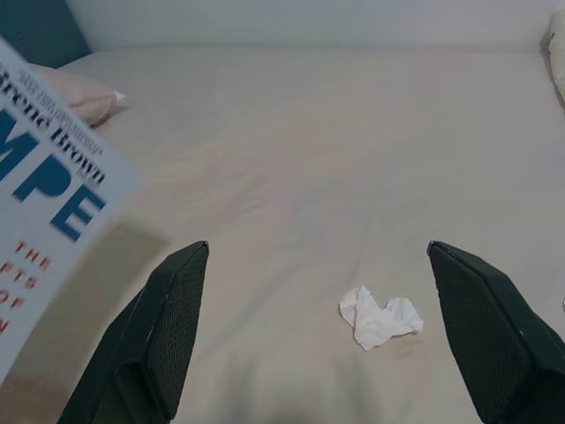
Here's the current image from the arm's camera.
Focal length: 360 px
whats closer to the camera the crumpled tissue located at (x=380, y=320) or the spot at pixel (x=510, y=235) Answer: the crumpled tissue located at (x=380, y=320)
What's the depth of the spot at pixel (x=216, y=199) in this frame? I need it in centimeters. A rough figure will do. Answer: 48 centimeters
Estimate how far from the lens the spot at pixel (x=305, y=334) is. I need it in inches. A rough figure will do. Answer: 12 inches
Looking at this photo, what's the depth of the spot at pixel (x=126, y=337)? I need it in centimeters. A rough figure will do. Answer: 7 centimeters
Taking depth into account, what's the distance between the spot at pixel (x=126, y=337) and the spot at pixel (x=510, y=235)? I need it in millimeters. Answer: 402 millimeters
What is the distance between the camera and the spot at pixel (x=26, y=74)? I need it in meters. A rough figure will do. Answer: 0.23 meters
